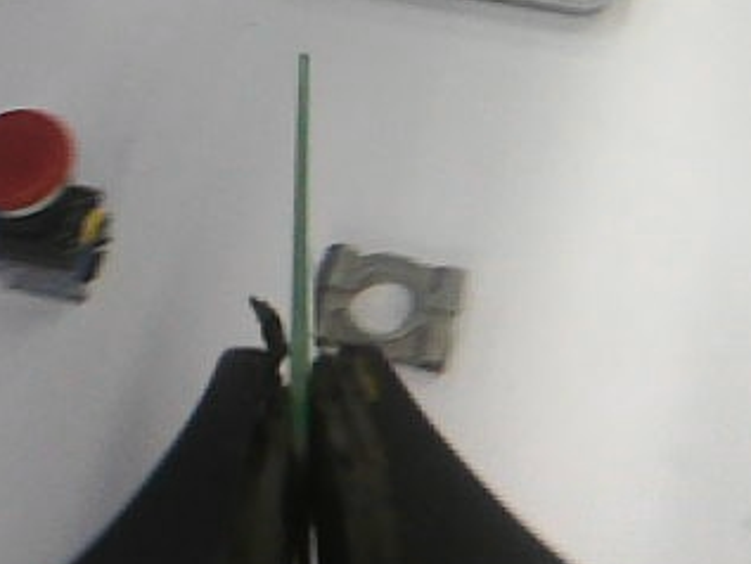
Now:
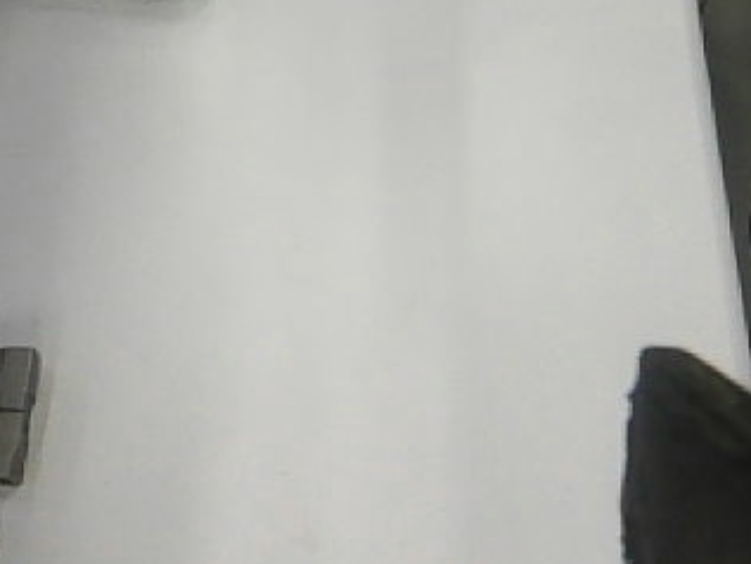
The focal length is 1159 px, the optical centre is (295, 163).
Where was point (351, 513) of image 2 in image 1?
[719, 447]
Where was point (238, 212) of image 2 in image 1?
[637, 195]
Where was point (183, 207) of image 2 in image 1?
[591, 185]
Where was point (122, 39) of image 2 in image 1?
[548, 47]
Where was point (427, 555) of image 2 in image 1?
out of view
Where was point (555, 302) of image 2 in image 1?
out of view
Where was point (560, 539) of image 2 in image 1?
out of view
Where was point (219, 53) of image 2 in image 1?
[630, 67]
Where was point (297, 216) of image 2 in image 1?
[689, 206]
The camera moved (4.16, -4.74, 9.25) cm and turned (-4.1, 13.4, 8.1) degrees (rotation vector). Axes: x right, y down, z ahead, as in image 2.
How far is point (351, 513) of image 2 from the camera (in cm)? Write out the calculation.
Same point in image 1: (719, 447)
Lens distortion: small
With the camera's turn undone = (719, 447) rotated by (4.1, -13.4, -8.1) degrees = (455, 307)
Shift in y = 307 − 513 = -206 px
Pixels from centre = 307 − 163 = 144 px
Depth = (focal length × move down − pixels from centre × move ahead) / shift = (1159 × (-4.74) − 144 × 9.25) / (-206) = (-5493.66 − 1332) / (-206) = -6825.66 / (-206) = 33.1 cm
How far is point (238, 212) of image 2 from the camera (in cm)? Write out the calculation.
Same point in image 1: (637, 195)
Lens distortion: small
With the camera's turn undone = (637, 195) rotated by (4.1, -13.4, -8.1) degrees = (353, 84)
Shift in y = 84 − 212 = -128 px
Pixels from centre = 84 − 163 = -79 px
Depth = (focal length × move down − pixels from centre × move ahead) / shift = (1159 × (-4.74) − (-79) × 9.25) / (-128) = (-5493.66 − (-730.75)) / (-128) = -4762.91 / (-128) = 37.2 cm
